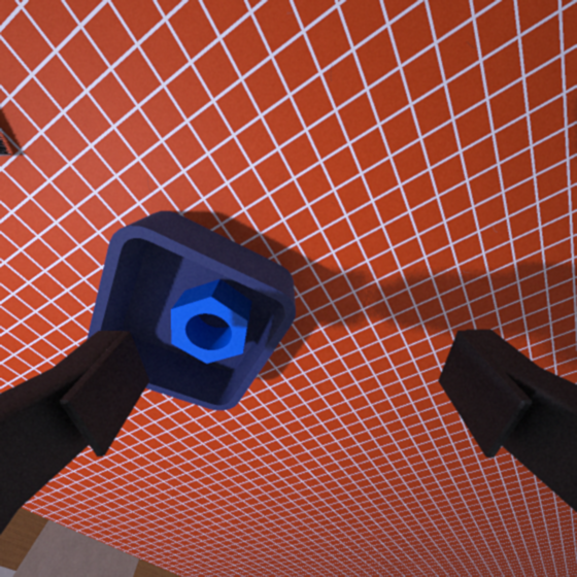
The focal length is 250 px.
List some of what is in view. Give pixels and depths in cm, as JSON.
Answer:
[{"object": "tray", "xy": [159, 283], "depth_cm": 14.3}, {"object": "nut", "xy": [204, 334], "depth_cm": 14.9}]

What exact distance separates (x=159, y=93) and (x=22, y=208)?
9.1cm

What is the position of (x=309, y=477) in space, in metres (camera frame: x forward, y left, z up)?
(0.247, -0.021, -0.184)

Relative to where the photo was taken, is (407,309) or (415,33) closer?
(415,33)

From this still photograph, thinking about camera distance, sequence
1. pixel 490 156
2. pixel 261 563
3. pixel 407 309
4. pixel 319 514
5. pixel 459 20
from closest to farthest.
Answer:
pixel 459 20 < pixel 490 156 < pixel 407 309 < pixel 319 514 < pixel 261 563

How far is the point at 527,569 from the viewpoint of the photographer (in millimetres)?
376

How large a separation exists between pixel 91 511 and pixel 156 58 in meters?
0.41

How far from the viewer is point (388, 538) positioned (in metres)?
0.32

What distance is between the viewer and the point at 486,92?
10.6 centimetres

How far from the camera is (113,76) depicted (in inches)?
4.03

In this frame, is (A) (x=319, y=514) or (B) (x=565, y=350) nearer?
(B) (x=565, y=350)

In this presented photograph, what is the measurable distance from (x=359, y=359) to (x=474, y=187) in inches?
4.68

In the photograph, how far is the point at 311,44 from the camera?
9.9 cm

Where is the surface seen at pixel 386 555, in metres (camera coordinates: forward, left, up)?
(0.344, -0.133, -0.362)

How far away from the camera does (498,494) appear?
268 mm

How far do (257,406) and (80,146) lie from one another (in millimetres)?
189

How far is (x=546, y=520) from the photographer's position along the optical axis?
0.984ft

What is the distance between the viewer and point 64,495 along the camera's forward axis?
25.6 cm
